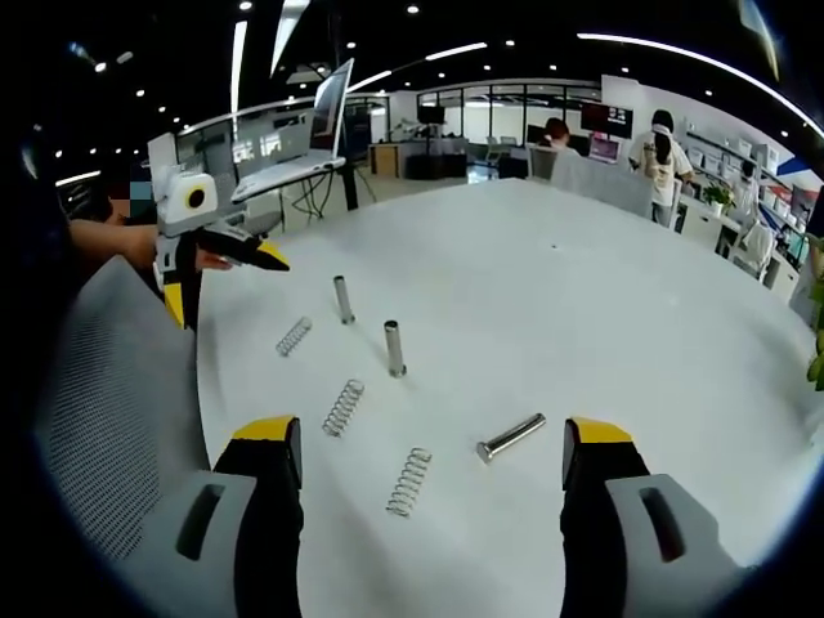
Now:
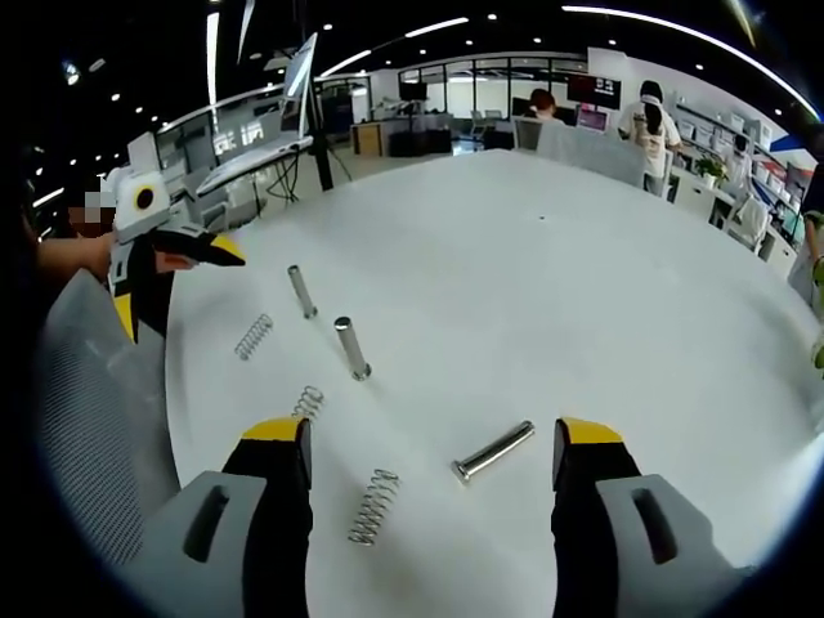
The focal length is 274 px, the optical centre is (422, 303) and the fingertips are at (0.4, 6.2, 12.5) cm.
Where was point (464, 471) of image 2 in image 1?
[488, 451]
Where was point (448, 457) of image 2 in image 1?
[474, 440]
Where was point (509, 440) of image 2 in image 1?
[526, 426]
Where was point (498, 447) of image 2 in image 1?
[518, 431]
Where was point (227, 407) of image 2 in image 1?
[266, 398]
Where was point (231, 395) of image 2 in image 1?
[271, 387]
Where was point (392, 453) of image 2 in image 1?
[424, 438]
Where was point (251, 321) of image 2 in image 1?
[292, 322]
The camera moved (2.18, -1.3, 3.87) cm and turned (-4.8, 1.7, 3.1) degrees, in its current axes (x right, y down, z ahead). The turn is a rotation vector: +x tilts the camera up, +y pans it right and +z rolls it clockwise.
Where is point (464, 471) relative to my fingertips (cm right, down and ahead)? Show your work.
In image 1: (488, 451)
Lens distortion: too large to triangulate
Depth ≈ 13.7 cm
Right of the camera ≈ 2.4 cm
Down from the camera ≈ 9.9 cm
From the fingertips = (right, down, depth) - fingertips = (2.4, 9.9, 13.7) - (0.4, 6.2, 12.5) = (2.0, 3.7, 1.2) cm
Between the fingers? no
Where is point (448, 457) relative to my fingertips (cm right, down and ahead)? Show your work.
In image 1: (474, 440)
Lens distortion: large, but it mostly cancels out here
Corrected for the turn = (474, 440) rotated by (4.8, -1.7, -3.1) degrees = (470, 409)
Parallax in y = 409 - 457 = -48 px
Pixels from centre = 409 - 303 = 106 px
Depth = (focal length × move down - pixels from centre × move ahead) / parallax = (274 × (-1.3) - 106 × 3.87) / (-48) = (-356.2 - 410.22) / (-48) = -766.42 / (-48) = 16.0 cm
Right of the camera ≈ 1.7 cm
Down from the camera ≈ 10.2 cm
From the fingertips = (right, down, depth) - fingertips = (1.7, 10.2, 16.0) - (0.4, 6.2, 12.5) = (1.3, 4.0, 3.5) cm
Between the fingers? no
